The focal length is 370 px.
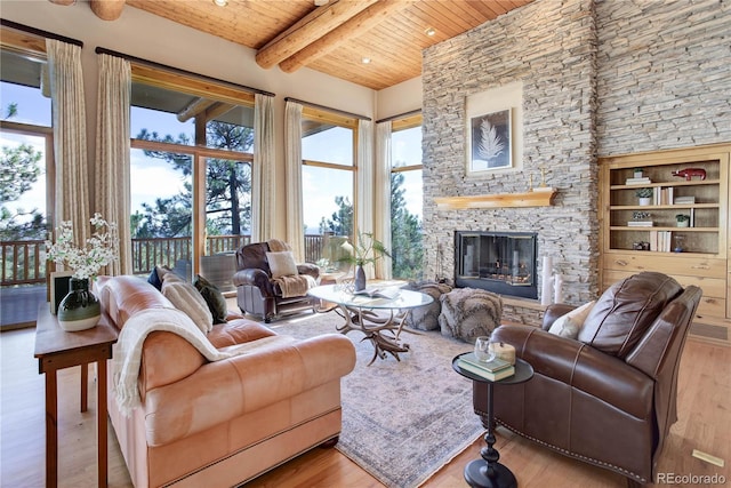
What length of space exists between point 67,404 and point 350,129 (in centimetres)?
622

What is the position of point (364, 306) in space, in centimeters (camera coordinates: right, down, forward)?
(0, 54, 316)

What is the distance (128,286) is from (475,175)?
465cm

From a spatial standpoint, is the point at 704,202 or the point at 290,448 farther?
the point at 704,202

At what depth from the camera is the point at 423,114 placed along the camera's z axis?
611 centimetres

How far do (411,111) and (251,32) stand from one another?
3077 millimetres

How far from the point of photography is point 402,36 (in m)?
5.48

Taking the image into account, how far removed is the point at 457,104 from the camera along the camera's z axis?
18.4 ft

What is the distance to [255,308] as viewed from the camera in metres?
4.61

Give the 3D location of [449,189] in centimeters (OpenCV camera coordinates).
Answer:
(130, -85, 575)

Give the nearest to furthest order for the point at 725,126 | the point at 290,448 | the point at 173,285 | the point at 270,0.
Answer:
the point at 290,448 < the point at 173,285 < the point at 725,126 < the point at 270,0

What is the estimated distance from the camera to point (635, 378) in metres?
1.62

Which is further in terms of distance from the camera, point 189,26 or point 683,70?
point 189,26

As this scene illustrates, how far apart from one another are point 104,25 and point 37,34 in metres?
0.72

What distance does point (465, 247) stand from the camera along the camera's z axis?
220 inches

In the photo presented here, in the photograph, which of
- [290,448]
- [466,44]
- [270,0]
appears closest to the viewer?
[290,448]

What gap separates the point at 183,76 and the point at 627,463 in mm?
5999

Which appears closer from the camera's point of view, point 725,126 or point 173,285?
point 173,285

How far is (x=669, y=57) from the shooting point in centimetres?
394

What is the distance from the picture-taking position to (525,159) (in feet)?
16.1

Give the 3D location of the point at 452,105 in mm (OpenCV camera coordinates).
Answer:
(1337, -2114, 5656)

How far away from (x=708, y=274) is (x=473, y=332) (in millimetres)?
2592

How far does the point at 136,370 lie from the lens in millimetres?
1400
